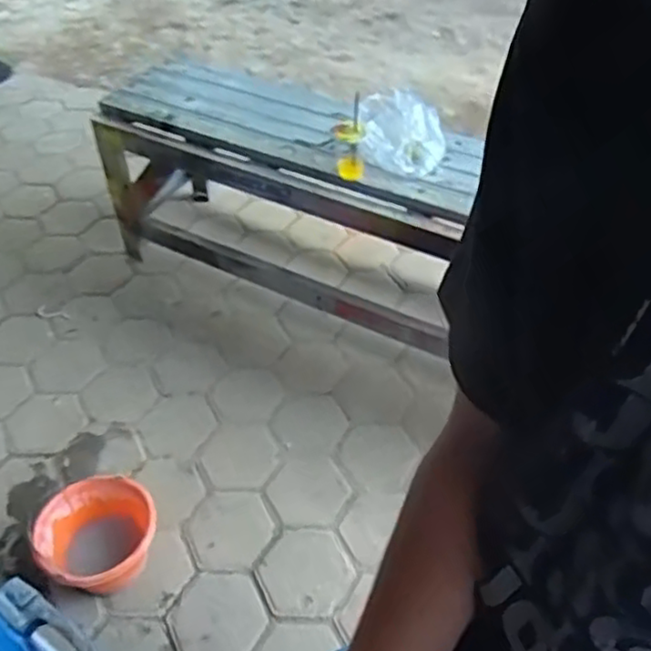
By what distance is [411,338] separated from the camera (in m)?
1.871

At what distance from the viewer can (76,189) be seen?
256.4 cm

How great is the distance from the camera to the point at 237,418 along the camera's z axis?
1.788 meters

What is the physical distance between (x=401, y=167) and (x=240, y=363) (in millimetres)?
704

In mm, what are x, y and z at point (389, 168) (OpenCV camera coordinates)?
(148, -364, 1589)

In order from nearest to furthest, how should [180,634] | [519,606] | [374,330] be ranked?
[519,606]
[180,634]
[374,330]

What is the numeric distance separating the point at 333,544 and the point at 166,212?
1288mm

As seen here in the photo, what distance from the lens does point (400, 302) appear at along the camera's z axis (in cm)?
208.9

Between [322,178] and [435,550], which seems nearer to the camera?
[435,550]

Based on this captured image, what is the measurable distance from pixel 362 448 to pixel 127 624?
657 millimetres

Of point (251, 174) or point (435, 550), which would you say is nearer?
point (435, 550)

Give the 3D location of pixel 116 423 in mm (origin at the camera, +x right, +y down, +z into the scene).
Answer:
(-556, 261, 1810)

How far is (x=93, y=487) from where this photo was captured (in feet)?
4.889

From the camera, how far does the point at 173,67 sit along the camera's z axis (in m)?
1.990

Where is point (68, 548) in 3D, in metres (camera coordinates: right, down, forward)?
(-0.582, 0.505, 1.544)

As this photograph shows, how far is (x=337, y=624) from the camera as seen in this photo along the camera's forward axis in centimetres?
141.5

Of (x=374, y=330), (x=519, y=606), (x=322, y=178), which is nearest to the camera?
(x=519, y=606)

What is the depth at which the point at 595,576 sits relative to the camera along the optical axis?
31.6 cm

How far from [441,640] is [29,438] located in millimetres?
1643

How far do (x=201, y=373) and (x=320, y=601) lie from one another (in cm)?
71.1

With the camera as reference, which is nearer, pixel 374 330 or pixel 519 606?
pixel 519 606

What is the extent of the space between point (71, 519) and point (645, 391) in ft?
4.848

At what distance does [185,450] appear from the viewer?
1724 millimetres
